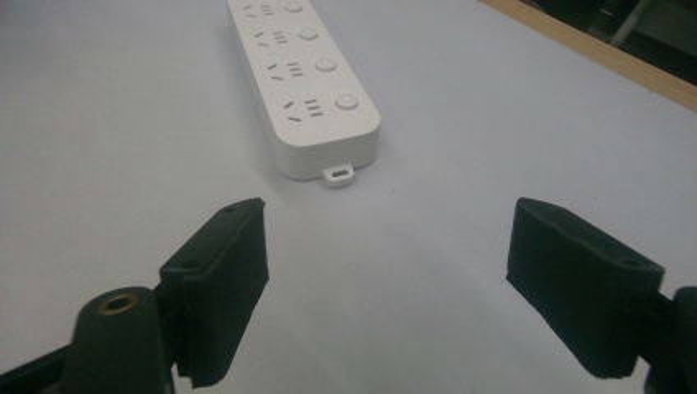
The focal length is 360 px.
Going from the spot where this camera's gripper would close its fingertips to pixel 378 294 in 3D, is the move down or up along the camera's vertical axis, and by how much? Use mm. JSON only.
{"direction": "down", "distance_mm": 46}

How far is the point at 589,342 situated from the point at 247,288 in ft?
0.24

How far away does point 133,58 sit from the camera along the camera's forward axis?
28.8 centimetres

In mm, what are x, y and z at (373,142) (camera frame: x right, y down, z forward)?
(16, -35, 226)

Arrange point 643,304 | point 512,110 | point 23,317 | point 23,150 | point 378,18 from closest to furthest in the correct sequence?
1. point 643,304
2. point 23,317
3. point 23,150
4. point 512,110
5. point 378,18

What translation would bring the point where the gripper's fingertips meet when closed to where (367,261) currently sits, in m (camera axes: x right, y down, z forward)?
(0.002, 0.030, 0.089)

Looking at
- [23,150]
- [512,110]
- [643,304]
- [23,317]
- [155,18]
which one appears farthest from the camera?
[155,18]

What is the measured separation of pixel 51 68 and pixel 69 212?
0.15m

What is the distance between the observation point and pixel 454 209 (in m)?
0.23

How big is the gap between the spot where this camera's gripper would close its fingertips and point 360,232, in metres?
0.10

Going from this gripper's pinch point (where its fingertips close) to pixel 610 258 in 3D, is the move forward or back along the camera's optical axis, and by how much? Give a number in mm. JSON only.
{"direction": "back", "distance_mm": 45}

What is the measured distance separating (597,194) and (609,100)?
0.13 m

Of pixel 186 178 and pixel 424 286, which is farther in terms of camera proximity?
pixel 186 178

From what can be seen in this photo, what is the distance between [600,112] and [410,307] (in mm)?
263

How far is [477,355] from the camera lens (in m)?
0.18

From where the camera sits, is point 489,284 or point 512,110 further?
point 512,110

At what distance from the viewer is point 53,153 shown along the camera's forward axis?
22.3cm

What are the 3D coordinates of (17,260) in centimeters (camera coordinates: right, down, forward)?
(-16.8, 3.2, 18.1)

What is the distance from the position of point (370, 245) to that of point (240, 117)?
135 millimetres

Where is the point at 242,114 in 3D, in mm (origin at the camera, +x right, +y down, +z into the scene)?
(-77, -61, 262)

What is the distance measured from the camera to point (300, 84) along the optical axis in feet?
0.78

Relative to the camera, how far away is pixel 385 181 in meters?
0.24

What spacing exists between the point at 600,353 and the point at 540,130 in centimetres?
25.6

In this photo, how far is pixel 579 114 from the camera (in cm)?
30.7

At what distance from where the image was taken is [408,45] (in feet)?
1.11

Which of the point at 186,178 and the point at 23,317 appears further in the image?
the point at 186,178

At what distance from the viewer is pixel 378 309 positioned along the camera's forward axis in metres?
0.18
